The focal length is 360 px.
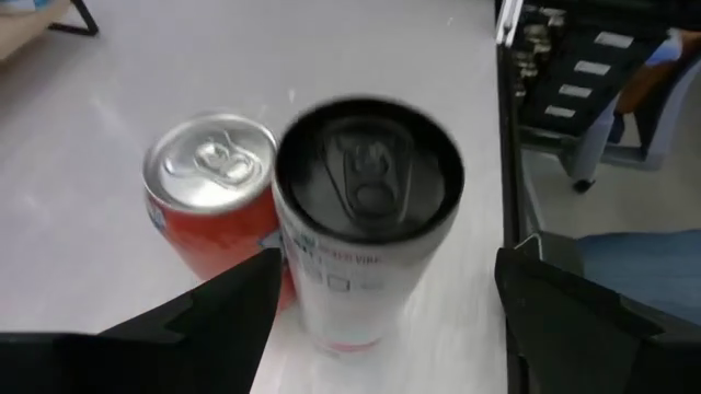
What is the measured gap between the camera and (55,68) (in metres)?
0.349

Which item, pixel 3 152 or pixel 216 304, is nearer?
pixel 216 304

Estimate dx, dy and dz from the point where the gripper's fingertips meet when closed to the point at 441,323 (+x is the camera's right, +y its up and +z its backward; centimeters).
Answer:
(4.9, -6.3, -12.7)

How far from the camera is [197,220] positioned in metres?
0.131

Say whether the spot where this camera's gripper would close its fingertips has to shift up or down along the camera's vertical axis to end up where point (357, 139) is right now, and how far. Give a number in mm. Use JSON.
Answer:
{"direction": "up", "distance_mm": 38}

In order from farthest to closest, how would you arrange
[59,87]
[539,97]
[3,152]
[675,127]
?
[675,127] → [539,97] → [59,87] → [3,152]

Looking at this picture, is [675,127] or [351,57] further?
[675,127]

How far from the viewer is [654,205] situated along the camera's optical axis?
1287 millimetres

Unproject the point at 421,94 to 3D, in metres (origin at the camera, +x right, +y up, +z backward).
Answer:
(0.069, 0.108, -0.362)

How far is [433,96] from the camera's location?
0.361 meters

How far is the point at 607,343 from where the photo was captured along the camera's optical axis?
65 millimetres

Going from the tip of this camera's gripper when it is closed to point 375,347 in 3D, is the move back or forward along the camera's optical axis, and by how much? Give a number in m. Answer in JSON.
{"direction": "forward", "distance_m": 0.115}

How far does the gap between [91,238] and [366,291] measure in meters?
0.239

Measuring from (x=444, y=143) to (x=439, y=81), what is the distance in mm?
293

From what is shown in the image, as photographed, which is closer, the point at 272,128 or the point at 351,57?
the point at 272,128

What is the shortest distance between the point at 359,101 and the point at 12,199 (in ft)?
0.993

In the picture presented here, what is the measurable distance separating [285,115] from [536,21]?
1.366 ft

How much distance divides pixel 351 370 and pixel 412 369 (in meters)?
0.038

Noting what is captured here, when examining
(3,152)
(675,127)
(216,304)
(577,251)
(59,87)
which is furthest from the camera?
(675,127)

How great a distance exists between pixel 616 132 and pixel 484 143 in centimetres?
77.5

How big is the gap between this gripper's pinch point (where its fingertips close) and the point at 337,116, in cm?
4.8

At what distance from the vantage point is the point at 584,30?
1.583 ft

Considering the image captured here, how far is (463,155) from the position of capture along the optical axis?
1.049ft

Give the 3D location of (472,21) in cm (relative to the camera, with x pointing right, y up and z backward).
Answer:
(15.1, 22.8, -44.7)

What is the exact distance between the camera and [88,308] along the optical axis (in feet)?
0.745

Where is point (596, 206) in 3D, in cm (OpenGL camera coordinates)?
(87.2, -2.0, -126.3)

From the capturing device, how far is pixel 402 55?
1.302ft
